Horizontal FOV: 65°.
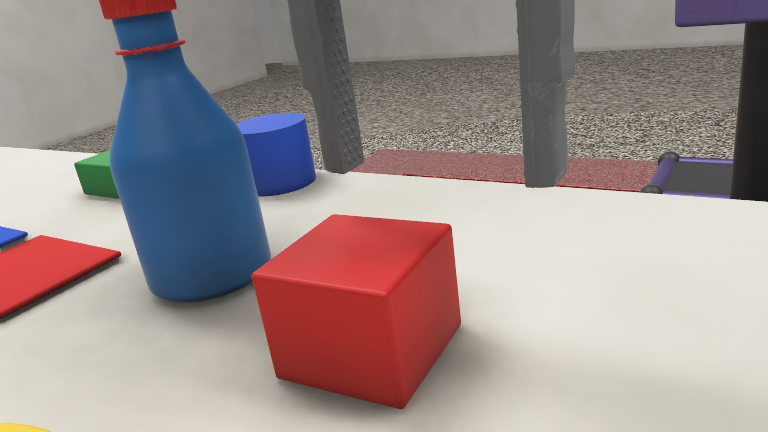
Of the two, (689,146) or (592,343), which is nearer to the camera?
(592,343)

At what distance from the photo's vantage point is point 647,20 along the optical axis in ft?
15.97

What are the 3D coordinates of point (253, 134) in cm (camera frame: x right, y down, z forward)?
(-9.6, -6.0, 45.0)

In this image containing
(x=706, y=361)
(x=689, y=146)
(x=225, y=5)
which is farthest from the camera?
(x=225, y=5)

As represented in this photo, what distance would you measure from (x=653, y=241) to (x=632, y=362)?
0.11m

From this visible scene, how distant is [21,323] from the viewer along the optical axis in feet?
1.08

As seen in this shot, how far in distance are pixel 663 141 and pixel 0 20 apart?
14.081 ft

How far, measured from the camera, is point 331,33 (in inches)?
9.68

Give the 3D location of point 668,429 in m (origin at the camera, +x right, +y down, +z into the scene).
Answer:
(0.093, 0.070, 0.199)

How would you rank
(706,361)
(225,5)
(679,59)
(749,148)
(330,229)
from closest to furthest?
(706,361)
(330,229)
(749,148)
(679,59)
(225,5)

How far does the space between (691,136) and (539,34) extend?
295.4 cm

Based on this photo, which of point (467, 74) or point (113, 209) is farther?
point (467, 74)

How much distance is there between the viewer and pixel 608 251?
31.5 centimetres

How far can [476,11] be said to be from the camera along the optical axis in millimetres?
5577

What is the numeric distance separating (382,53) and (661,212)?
6159mm

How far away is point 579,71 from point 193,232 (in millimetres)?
4576

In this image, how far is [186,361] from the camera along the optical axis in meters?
0.27

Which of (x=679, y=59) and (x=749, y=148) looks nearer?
(x=749, y=148)

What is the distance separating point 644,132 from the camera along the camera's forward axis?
2.94 m

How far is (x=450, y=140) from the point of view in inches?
128.55

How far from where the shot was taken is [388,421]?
220 mm

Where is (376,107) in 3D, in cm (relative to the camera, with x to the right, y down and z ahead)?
(-5.3, -76.2, 427.4)

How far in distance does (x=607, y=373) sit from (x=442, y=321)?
65mm
